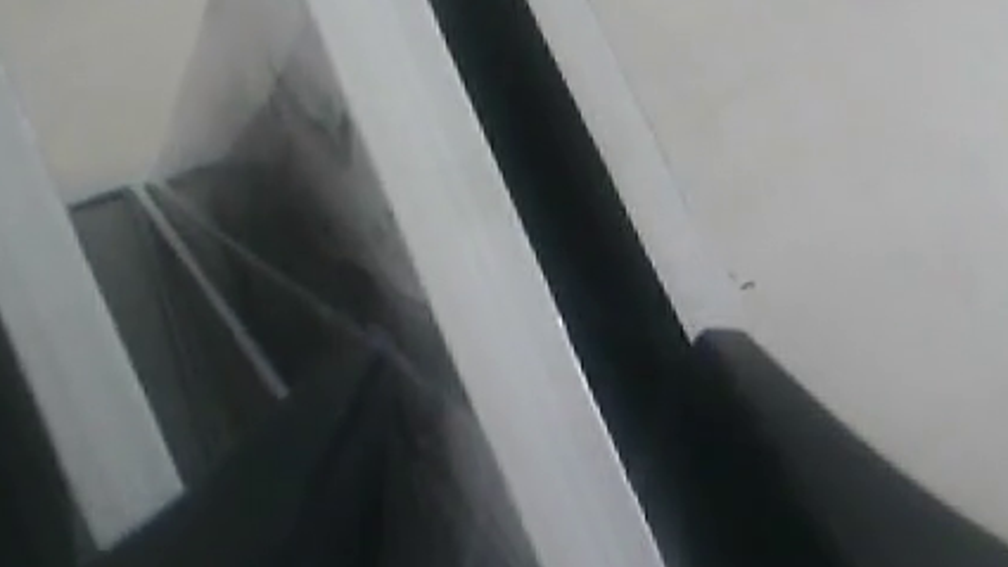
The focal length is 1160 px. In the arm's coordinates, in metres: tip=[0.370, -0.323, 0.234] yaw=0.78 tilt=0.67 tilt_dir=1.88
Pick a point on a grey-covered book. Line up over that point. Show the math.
Grey-covered book: pixel (470, 357)
Spot straight below the gripper: (417, 460)
Offset right in the picture: about 0.003 m
Offset up in the picture: about 0.014 m
Picture right, in the arm's axes = (cos(yaw), sin(yaw)) = (cos(0.78), sin(0.78)) = (0.711, 0.703)
Picture up, in the arm's axes = (-sin(yaw), cos(yaw)) = (-0.703, 0.711)
Move = offset right * picture right + offset up * picture up = 0.003 * (0.711, 0.703) + 0.014 * (-0.703, 0.711) = (-0.008, 0.012) m
Goal = tip + move = (0.370, -0.323) + (-0.008, 0.012) = (0.362, -0.311) m
Distance to move = sqrt((-0.008)^2 + 0.012^2) = 0.014 m
Lined up before moving (within 0.02 m)? 0.014 < 0.02, so yes
